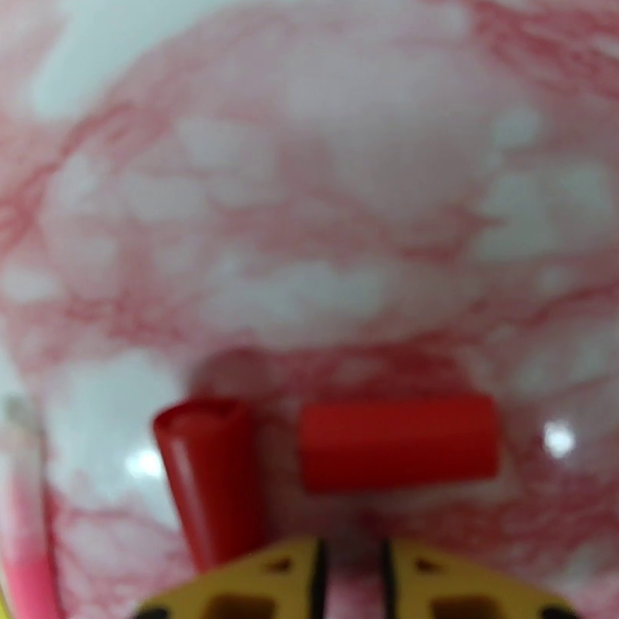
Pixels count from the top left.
Operator: If the red cap at [372, 445] stays put and the pink highlighter at [15, 473] is nudged so they touch, which way is the pink highlighter at [15, 473] nudged, right or left, as the camera sees it? Format: JSON
Robot: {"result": "right"}
Operator: If the photo were rotated 360 degrees, which side would the pink highlighter at [15, 473] end up on, left or right? Format: JSON
Robot: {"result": "left"}
